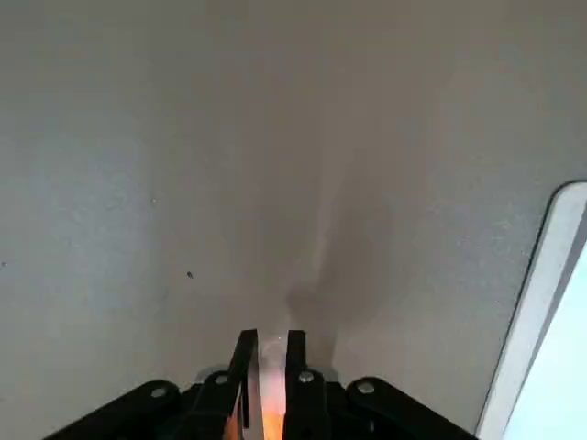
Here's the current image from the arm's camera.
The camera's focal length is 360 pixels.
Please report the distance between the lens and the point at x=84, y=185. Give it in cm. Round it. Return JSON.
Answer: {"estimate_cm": 17}
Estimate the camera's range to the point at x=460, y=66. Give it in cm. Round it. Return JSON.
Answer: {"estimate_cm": 13}
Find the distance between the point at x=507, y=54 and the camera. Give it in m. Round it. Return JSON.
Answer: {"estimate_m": 0.13}
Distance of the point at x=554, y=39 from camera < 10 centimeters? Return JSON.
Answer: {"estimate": false}
